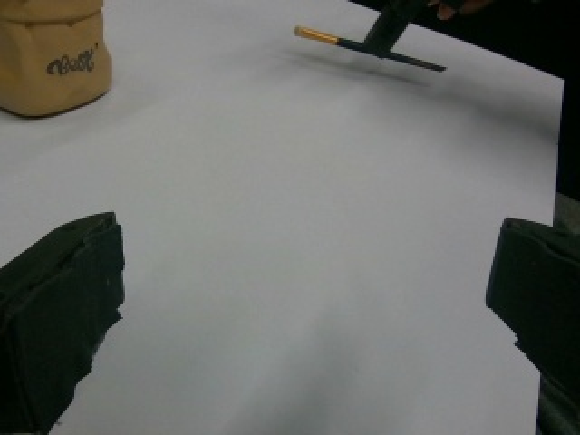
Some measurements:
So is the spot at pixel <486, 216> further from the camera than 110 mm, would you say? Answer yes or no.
yes
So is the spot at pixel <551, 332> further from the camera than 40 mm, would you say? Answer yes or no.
yes
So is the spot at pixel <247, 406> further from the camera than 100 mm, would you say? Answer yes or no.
yes
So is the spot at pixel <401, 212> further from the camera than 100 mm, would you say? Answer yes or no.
yes
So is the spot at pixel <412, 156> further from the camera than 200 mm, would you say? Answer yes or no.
yes
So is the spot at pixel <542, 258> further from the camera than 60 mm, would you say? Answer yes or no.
yes
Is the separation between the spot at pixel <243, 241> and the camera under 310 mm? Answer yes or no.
yes
